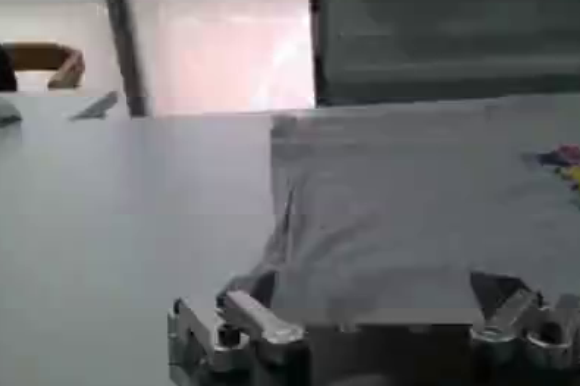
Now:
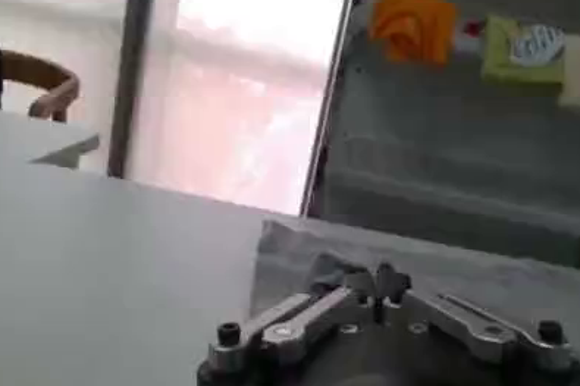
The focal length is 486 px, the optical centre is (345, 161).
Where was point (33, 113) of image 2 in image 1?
[53, 87]
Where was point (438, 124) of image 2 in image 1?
[425, 3]
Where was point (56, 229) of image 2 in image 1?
[108, 160]
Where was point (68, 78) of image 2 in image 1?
[70, 54]
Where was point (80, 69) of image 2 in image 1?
[77, 43]
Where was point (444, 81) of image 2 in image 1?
out of view
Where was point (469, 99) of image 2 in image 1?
out of view
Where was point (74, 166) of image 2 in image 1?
[103, 117]
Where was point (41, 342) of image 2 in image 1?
[126, 224]
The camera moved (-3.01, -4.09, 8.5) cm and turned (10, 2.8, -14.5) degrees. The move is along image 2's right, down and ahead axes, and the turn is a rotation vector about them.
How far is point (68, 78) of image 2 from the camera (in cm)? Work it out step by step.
Same point in image 1: (70, 54)
Lens distortion: small
With the camera's turn undone = (70, 54) rotated by (-10, -2.8, 14.5) degrees = (73, 71)
Shift in y = 71 - 78 = -7 px, too small to triangulate
Depth: about 143.9 cm
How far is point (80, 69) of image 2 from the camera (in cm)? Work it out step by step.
Same point in image 1: (77, 43)
Lens distortion: small
With the camera's turn undone = (77, 43) rotated by (-10, -2.8, 14.5) degrees = (84, 62)
Shift in y = 62 - 69 = -7 px, too small to triangulate
Depth: about 167.8 cm
